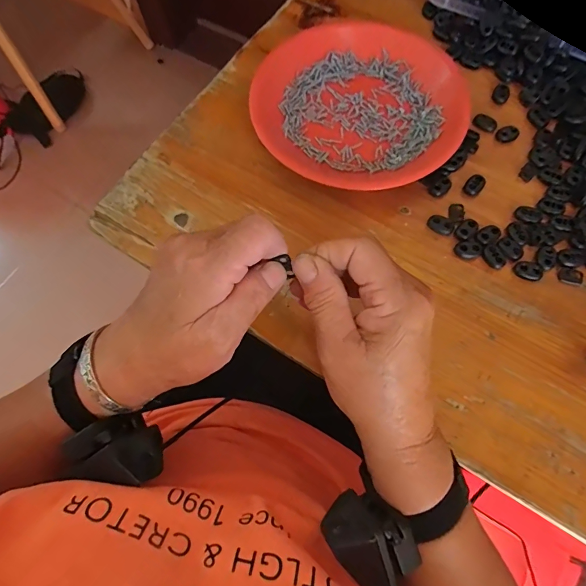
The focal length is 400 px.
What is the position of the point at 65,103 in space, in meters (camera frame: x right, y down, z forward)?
(-0.809, -0.672, 1.414)

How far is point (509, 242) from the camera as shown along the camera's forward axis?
332 millimetres

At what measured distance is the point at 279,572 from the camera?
0.195 m

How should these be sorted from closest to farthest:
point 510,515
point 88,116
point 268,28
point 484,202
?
point 484,202
point 268,28
point 510,515
point 88,116

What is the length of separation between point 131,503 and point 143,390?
5.8 cm

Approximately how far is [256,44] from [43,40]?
57.91 inches

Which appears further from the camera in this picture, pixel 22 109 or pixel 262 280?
pixel 22 109

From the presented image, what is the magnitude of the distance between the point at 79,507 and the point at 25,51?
1728mm

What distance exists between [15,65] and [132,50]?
41.1 centimetres

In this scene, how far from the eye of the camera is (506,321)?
12.40 inches

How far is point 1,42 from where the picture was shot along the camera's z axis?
1219 millimetres

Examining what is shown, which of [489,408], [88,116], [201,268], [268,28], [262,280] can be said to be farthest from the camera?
[88,116]

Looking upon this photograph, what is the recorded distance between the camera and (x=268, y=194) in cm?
36.2

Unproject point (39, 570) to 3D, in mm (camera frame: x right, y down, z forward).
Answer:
(-110, 121, 174)

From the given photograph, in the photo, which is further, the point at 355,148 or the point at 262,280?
the point at 355,148

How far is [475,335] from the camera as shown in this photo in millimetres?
312

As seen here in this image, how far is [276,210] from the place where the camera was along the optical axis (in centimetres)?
35.6

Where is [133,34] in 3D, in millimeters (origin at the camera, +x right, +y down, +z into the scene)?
(-595, -967, 1490)

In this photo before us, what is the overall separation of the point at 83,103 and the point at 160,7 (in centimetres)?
44.4

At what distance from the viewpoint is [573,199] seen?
0.346 m

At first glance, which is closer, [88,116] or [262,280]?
[262,280]

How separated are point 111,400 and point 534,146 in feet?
1.334

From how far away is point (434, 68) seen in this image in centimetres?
39.0
